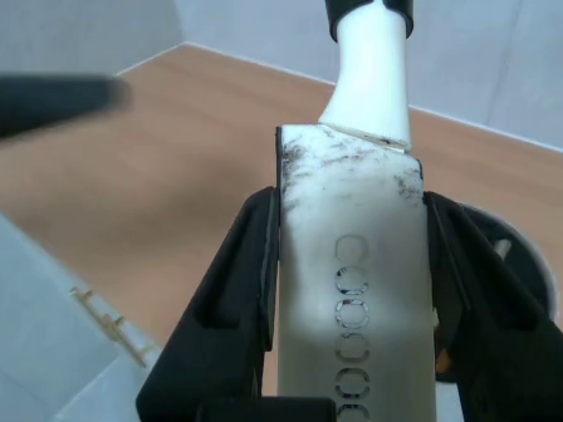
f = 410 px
Estimate how far from the lens the spot at pixel (67, 369) is.
Answer:
120.5cm or so.
Estimate how far the spot at pixel (57, 249) lies from the spot at pixel (351, 176) in the physical scene.
Answer:
Somewhere around 63.4cm.
distance from the spot at pixel (294, 133) to the spot at pixel (96, 13)?
Answer:
Best guess: 92.3cm.
